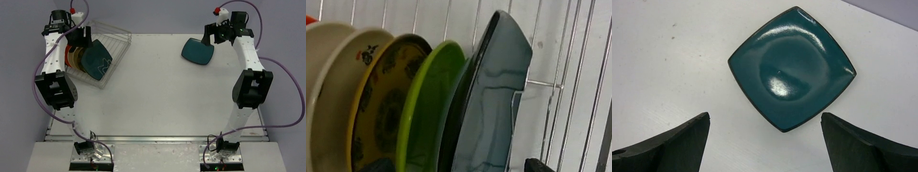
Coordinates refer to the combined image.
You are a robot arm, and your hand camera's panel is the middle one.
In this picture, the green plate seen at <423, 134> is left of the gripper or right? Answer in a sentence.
Horizontally, the green plate seen at <423, 134> is offset from the gripper to the left.

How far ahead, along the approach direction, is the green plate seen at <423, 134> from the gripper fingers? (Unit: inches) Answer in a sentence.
The approach depth from the fingertips to the green plate seen at <423, 134> is about 2.1 inches.

